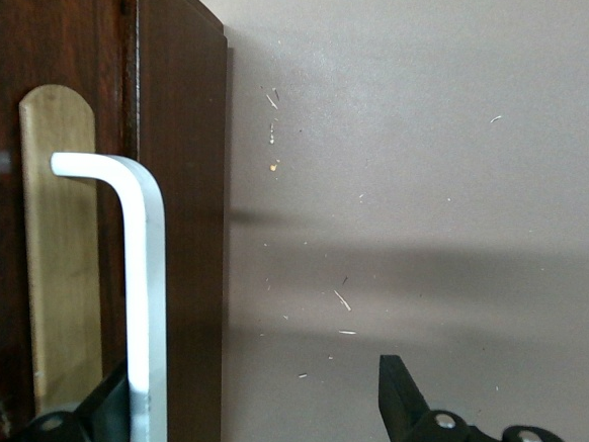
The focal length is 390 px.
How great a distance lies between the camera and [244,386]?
0.955 feet

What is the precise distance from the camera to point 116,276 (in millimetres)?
156

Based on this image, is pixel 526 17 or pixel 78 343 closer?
pixel 78 343

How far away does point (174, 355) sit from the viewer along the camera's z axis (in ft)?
0.696

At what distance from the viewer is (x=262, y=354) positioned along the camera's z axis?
0.285 m

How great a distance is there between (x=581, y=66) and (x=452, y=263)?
0.136m

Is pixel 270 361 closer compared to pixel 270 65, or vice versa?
pixel 270 65

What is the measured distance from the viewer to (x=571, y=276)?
24.1 cm

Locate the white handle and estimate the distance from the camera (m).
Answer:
(145,302), 0.119 m

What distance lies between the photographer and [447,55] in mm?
237

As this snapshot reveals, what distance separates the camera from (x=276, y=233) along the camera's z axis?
271 mm

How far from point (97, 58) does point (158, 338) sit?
4.11 inches

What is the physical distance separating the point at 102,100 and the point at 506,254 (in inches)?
9.37

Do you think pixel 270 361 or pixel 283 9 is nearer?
pixel 283 9

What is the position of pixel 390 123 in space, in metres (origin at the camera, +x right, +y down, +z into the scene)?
(0.061, -0.062, 0.248)

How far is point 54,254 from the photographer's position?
5.04 inches

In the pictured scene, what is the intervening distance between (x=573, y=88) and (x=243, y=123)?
20.1 centimetres

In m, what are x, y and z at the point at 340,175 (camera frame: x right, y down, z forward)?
(0.030, -0.030, 0.258)
